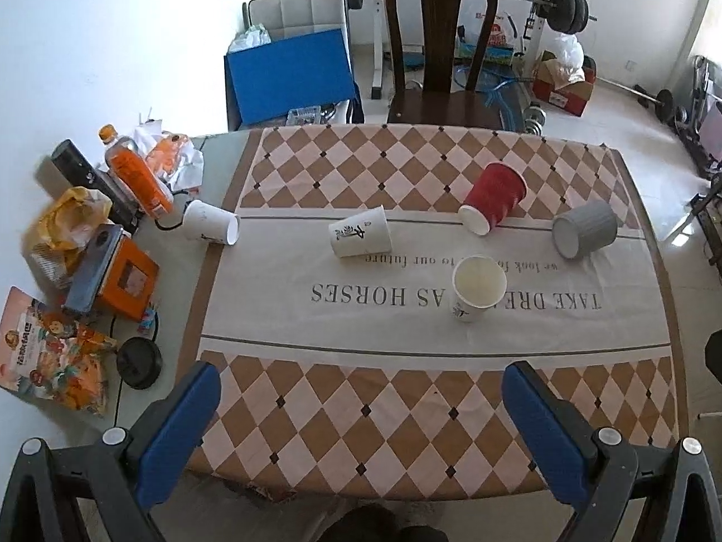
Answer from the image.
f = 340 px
How much jaw opening does the white paper cup at [364, 233] require?
a) 0.017m
b) 0.031m
c) 0.059m
d) 0.111m
c) 0.059m
From the image, estimate how long the white paper cup at [364, 233] really is.
a) 0.057m
b) 0.086m
b) 0.086m
Can you tell how far the red cup at [500, 187] is from the camera?
a) 0.125m
b) 0.316m
c) 0.503m
d) 0.199m
c) 0.503m
